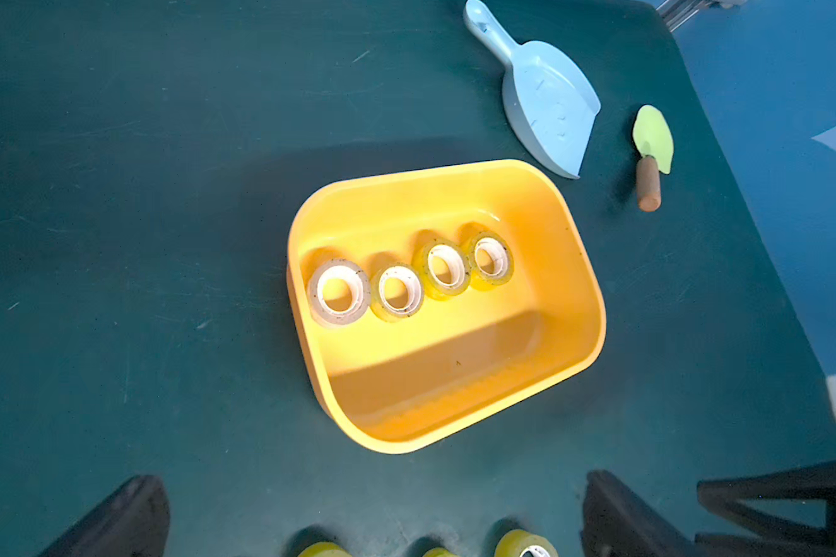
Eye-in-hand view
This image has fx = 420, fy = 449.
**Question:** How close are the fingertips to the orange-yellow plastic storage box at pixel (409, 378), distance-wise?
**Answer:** 9.2 inches

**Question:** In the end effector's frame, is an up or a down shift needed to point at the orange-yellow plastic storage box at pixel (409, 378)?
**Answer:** down

